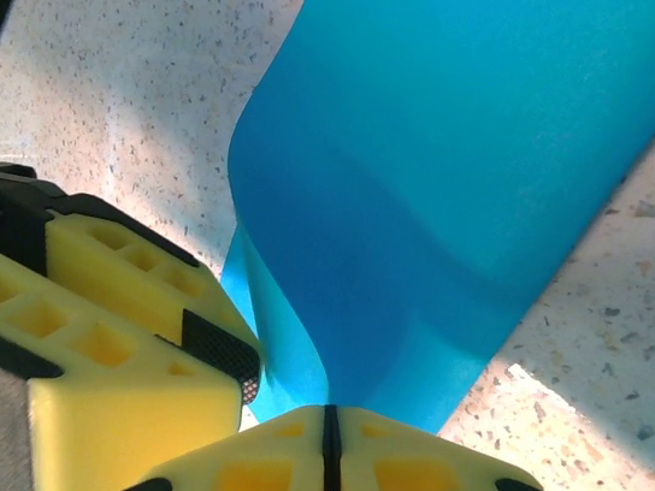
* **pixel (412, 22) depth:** 10.8 centimetres
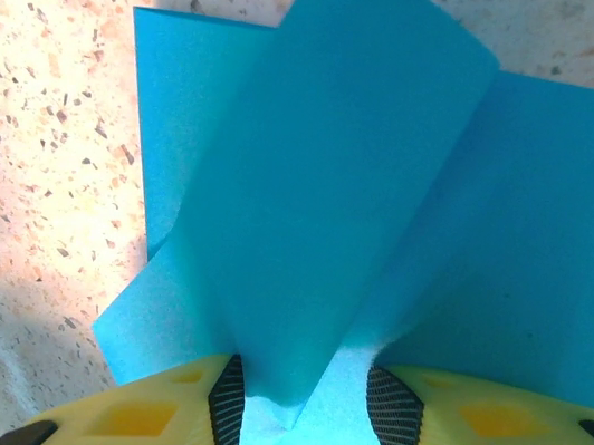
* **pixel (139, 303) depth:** 10.4 centimetres
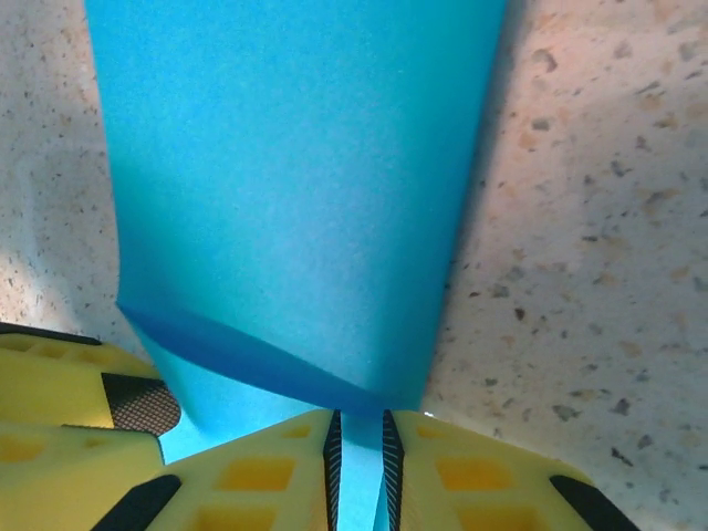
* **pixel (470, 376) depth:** 9.3 centimetres
